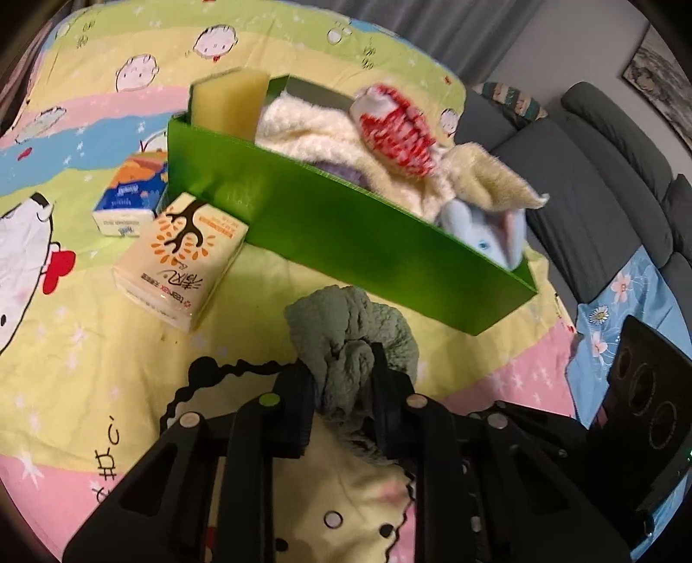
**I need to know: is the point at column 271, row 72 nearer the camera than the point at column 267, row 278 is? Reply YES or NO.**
NO

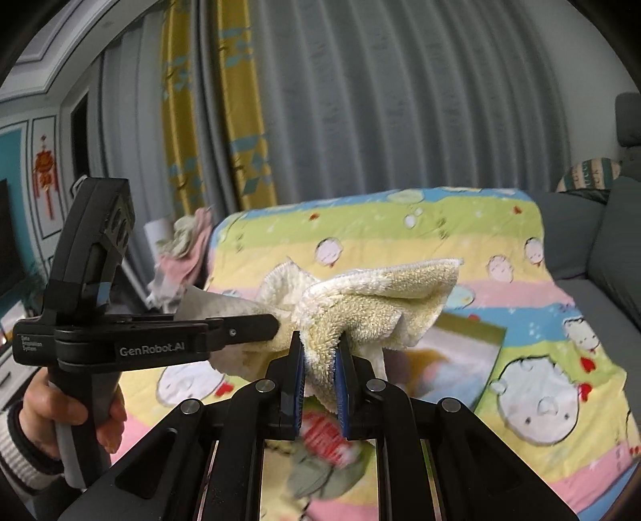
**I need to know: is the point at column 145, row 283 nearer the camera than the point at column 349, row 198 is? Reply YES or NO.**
NO

